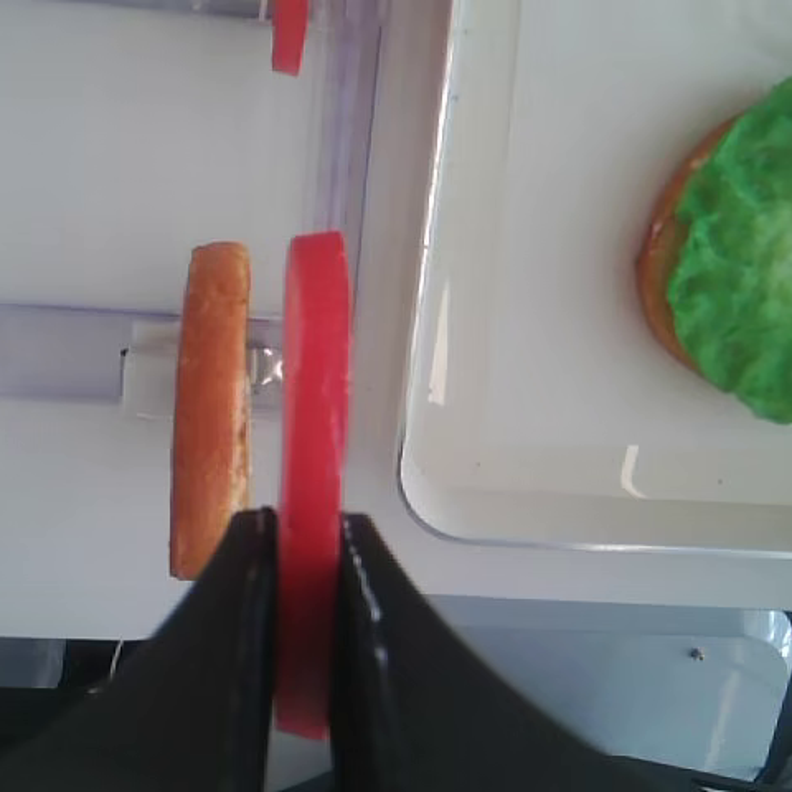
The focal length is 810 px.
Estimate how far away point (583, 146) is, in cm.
27.2
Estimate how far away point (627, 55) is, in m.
0.265
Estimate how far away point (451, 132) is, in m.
0.267
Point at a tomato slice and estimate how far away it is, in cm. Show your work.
Pixel: (319, 279)
Edges: (304, 734), (319, 234)
Apparent size = √((319 − 304)² + (734 − 234)²) = 500 px
Physical size ≈ 6.4 cm
Depth = focal length × physical size / apparent size = 810 × 6.4 / 500 = 10.4 cm
